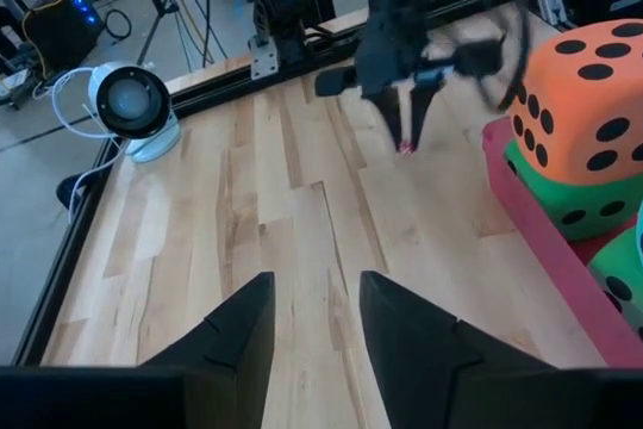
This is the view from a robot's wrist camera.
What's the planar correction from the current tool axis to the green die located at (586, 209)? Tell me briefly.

You'd move 214mm to the right and 35mm down.

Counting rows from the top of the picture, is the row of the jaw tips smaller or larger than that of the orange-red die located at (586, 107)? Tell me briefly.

The row number is larger for the jaw tips.

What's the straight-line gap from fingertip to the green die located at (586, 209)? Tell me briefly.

My estimate: 277mm.

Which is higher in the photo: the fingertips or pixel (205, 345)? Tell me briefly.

In the photo, the fingertips appear higher than pixel (205, 345).

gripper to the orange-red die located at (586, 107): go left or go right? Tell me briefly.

My answer: right.

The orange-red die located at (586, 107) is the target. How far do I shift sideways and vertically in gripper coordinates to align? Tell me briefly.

The gripper should go 165mm to the right and 40mm up.

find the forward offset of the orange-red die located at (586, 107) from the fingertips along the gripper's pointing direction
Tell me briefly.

Around 135mm to go.

